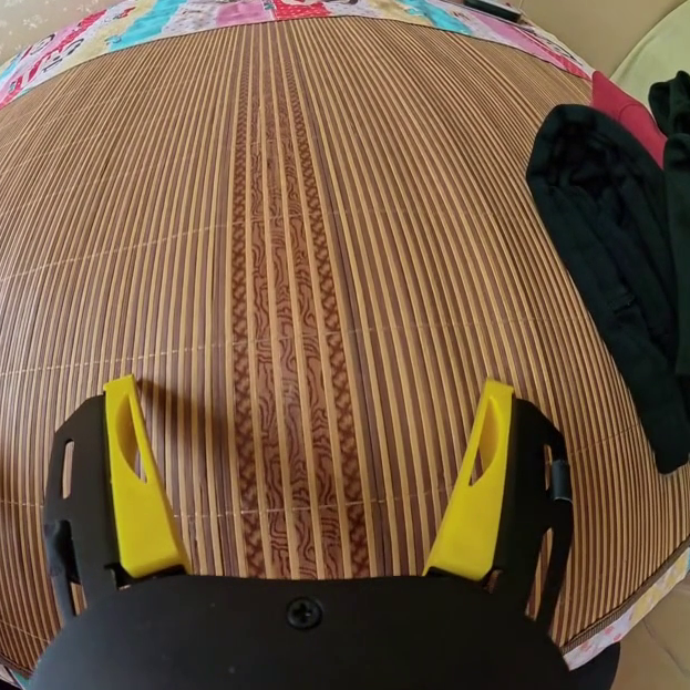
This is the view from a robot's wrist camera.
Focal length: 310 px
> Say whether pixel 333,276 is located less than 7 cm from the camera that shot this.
No.
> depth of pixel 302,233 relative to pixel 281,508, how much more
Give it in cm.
5
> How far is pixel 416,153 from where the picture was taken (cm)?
20
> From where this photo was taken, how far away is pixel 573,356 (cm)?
16
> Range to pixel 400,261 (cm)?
17
